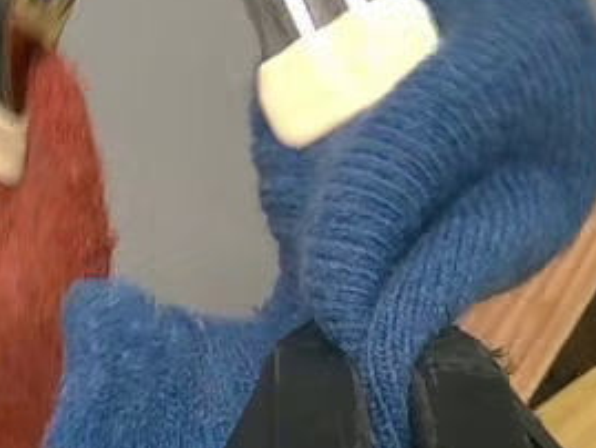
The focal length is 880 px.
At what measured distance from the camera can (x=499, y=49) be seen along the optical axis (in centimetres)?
8.9

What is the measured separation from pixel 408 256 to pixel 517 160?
0.017 m

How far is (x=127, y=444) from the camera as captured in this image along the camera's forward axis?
92mm

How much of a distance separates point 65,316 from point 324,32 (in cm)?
4.6

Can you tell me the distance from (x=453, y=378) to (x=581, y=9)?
0.140 ft

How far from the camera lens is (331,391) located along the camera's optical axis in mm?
76

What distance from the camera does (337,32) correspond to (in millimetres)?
99

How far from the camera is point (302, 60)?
10.0 centimetres

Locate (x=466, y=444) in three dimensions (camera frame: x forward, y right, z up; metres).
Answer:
(0.069, 0.013, -0.018)

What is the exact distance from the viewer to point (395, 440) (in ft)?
0.250

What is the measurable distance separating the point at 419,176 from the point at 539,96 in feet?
0.053

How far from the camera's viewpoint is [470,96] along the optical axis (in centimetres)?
8.7

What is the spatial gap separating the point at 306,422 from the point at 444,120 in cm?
3.3

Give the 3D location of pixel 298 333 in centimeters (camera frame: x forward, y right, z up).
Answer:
(8.7, 0.0, -1.1)

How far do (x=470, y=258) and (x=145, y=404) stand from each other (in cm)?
3.8

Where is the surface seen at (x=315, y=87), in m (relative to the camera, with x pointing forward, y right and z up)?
(0.098, 0.002, 0.015)

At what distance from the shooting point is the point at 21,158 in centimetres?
14.5

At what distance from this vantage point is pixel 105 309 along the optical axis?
0.103 meters
